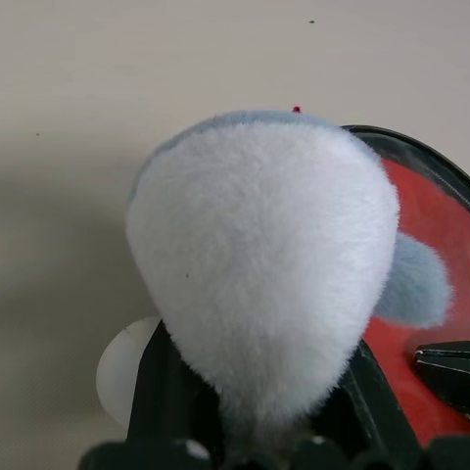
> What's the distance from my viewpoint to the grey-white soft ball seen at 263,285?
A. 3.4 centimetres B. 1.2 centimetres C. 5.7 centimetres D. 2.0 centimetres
C
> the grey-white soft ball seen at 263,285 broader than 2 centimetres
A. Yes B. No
A
